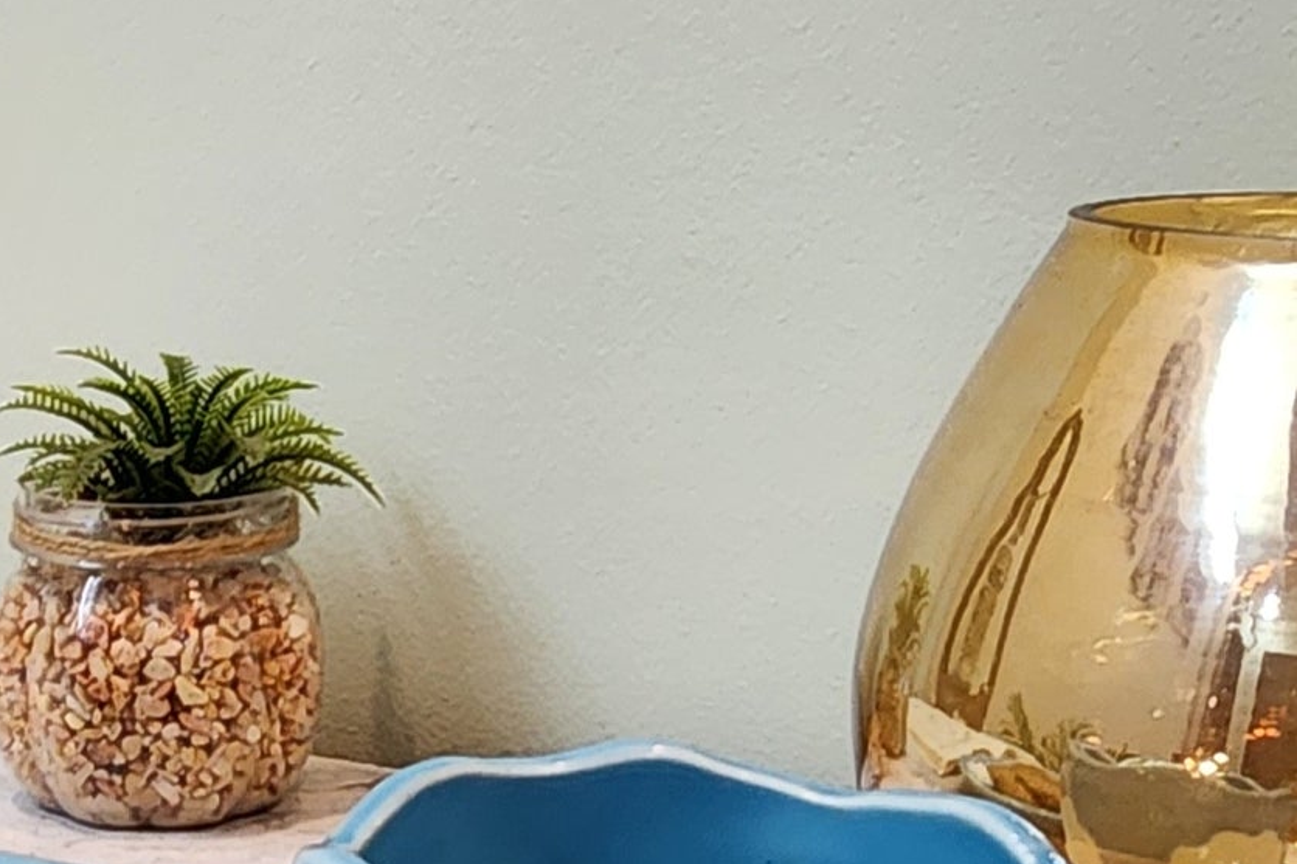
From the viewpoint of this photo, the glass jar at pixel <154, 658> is 640 millimeters away.
